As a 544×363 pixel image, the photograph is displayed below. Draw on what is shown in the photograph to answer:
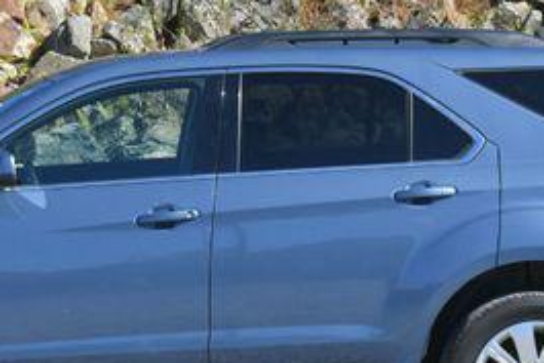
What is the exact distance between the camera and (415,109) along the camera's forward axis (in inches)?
320

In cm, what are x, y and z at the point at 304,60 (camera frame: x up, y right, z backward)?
(46, 12, -816)

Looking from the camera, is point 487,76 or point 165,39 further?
point 165,39

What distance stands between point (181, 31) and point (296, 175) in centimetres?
819

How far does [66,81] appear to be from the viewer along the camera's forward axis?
321 inches

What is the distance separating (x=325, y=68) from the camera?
814cm

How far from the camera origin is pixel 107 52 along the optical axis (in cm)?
1575

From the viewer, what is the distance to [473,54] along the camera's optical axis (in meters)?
8.25

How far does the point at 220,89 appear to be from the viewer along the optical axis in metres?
8.10

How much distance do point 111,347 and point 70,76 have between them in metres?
1.07

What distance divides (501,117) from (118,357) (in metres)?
1.69

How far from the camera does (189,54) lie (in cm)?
825

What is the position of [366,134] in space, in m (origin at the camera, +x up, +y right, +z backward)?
(0.18, 0.35, -8.08)

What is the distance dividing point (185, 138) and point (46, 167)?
1.74 ft

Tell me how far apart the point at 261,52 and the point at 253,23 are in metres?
8.02

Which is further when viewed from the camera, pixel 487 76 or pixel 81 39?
pixel 81 39

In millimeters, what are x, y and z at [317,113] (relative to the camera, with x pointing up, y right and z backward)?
(253, 168, -8097)

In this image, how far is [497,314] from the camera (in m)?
7.95

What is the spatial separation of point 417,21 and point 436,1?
28cm

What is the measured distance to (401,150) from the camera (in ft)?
26.5
